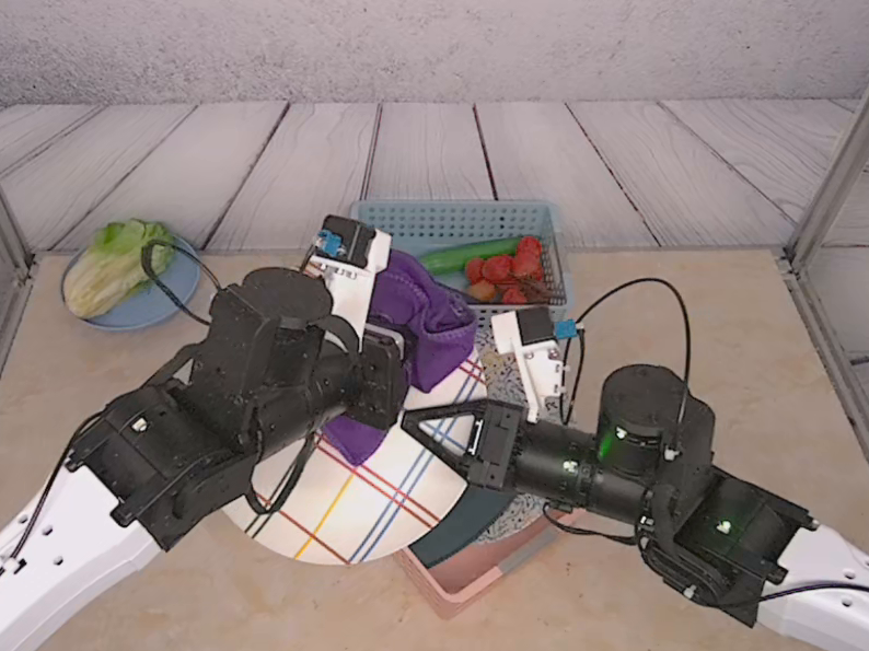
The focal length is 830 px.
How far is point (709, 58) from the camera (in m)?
1.03
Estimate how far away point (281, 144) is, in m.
1.13
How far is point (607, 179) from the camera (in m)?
1.18
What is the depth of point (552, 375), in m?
0.64
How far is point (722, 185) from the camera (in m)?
1.18
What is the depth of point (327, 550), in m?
0.66
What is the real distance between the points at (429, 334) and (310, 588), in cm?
41.2
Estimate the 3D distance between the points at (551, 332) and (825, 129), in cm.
72.3
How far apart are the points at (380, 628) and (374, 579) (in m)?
0.05
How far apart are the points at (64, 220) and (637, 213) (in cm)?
85.3
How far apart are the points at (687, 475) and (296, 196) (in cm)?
78.8
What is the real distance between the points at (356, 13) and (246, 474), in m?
0.68
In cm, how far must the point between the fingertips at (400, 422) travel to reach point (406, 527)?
8.3
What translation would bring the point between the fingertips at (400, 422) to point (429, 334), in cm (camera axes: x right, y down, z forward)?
2.1, -7.3, -3.8
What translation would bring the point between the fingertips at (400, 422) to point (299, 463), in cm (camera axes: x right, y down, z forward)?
-7.6, 2.1, -6.6
